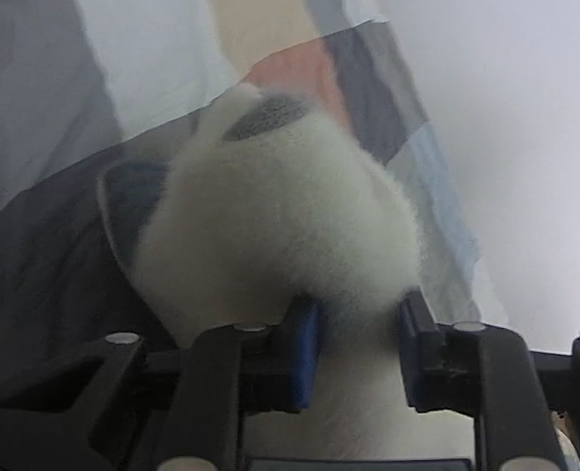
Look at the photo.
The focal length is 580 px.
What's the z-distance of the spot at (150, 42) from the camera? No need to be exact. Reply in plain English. Seen from the camera, the spot at (150, 42) lies at a depth of 38 cm.
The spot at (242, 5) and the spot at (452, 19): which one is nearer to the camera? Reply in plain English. Of the spot at (452, 19) and the spot at (242, 5), the one nearer the lens is the spot at (242, 5).
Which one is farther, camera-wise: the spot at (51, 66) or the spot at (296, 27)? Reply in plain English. Of the pair the spot at (51, 66) and the spot at (296, 27), the one farther out is the spot at (296, 27).
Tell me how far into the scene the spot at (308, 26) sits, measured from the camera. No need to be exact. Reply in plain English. The z-distance from the camera to the spot at (308, 26) is 65 cm.
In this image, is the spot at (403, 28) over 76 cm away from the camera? Yes.
